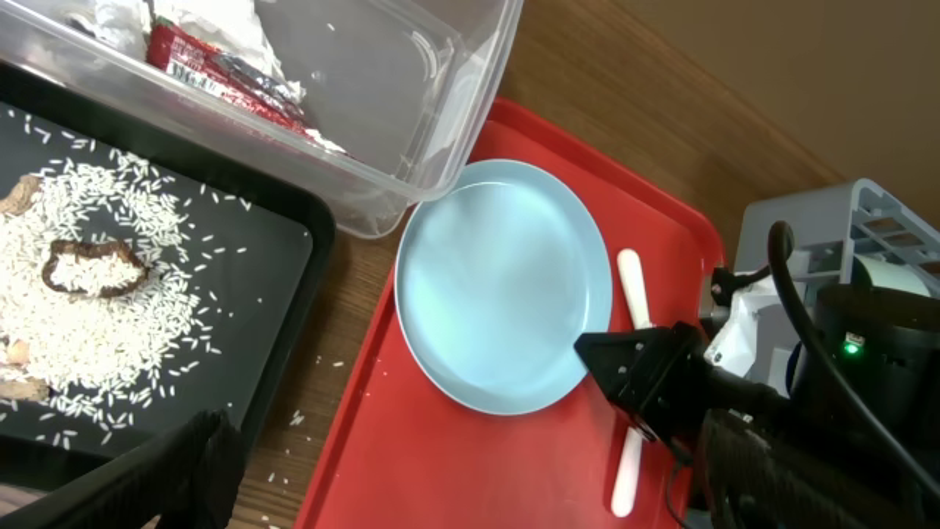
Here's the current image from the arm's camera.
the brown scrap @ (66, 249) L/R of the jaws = left
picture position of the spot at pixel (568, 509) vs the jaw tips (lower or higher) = lower
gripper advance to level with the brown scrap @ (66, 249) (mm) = 154
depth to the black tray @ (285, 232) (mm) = 315
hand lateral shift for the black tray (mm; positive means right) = -123
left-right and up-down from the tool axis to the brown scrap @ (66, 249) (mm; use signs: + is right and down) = [-211, 28]
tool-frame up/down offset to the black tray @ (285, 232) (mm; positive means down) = 47
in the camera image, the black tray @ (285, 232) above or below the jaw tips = above
